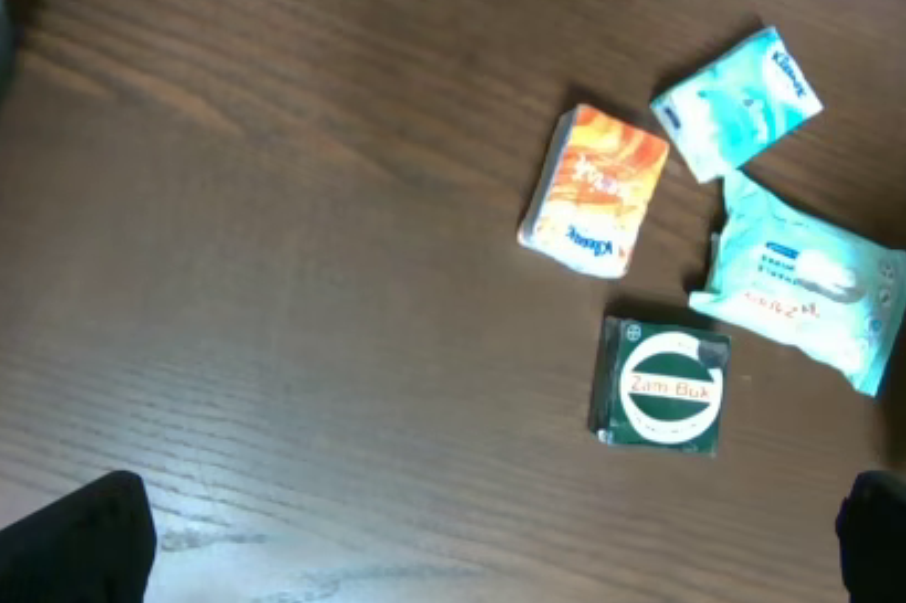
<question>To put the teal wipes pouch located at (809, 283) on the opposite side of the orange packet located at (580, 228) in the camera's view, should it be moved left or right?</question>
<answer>left</answer>
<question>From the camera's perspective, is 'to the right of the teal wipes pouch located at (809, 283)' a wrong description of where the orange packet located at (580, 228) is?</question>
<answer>yes</answer>
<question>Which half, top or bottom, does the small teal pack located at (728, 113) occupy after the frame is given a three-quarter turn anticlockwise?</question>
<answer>bottom</answer>
